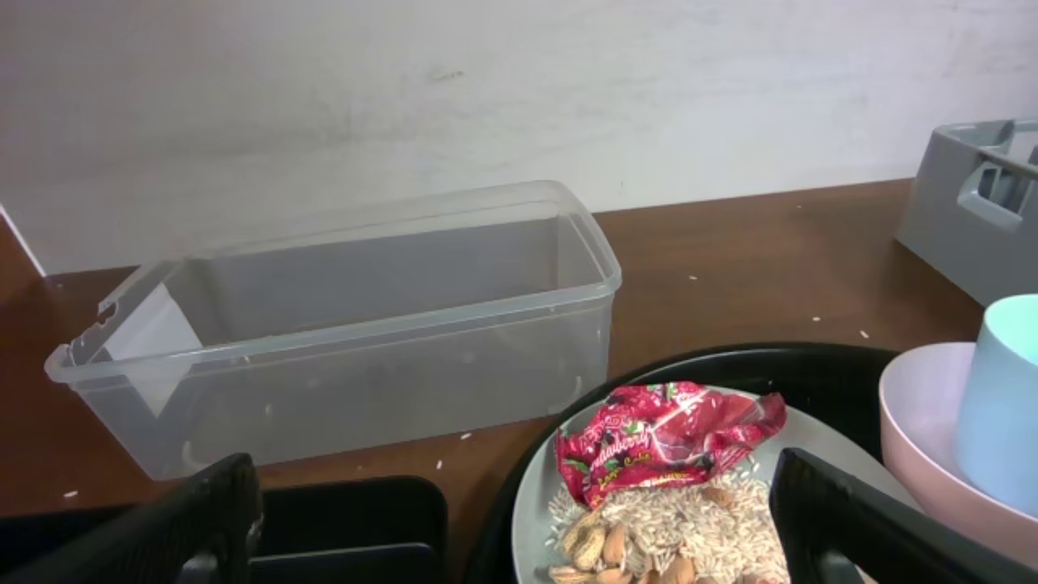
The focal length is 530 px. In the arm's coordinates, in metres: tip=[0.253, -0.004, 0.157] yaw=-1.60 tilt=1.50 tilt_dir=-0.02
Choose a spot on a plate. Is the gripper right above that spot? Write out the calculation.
Plate: pixel (805, 435)
Going straight down, the gripper lands: below the picture
Gap right in the picture ≈ 0.143 m
Gap up in the picture ≈ 0.143 m
Picture right, in the arm's axes = (cos(yaw), sin(yaw)) = (cos(-1.60), sin(-1.60)) = (-0.029, -1.000)
Picture up, in the arm's axes = (-sin(yaw), cos(yaw)) = (1.000, -0.029)
Move = gap right * picture right + gap up * picture up = 0.143 * (-0.029, -1.000) + 0.143 * (1.000, -0.029) = (0.139, -0.147) m
Goal = tip + move = (0.253, -0.004) + (0.139, -0.147) = (0.392, -0.151) m
Length of the move = sqrt(0.139^2 + (-0.147)^2) = 0.202 m
Lined up (within 0.02 m)? 0.202 >= 0.02, so no
